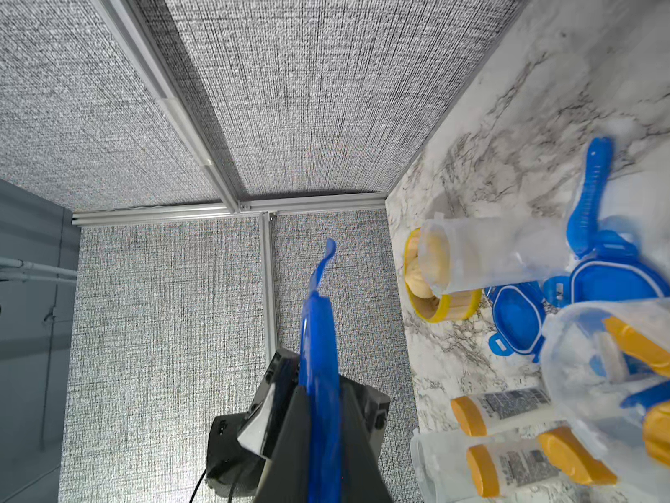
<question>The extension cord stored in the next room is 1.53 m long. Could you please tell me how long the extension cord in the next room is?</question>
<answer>The extension cord in the next room is 1.53 m long.</answer>
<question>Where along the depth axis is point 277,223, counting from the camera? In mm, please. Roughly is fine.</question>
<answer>909 millimetres.</answer>
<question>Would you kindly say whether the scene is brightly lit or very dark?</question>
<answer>Brightly lit</answer>
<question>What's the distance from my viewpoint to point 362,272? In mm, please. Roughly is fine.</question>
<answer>914 millimetres.</answer>
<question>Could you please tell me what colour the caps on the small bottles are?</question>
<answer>The caps on the small bottles are orange.</answer>
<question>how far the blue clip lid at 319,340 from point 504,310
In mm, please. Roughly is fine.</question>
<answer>414 millimetres.</answer>
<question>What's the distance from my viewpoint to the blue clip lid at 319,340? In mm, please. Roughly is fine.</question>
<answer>90 millimetres.</answer>
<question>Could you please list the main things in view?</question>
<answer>Plastic containers, lids, capped bottles, a scoop, partition panels</answer>
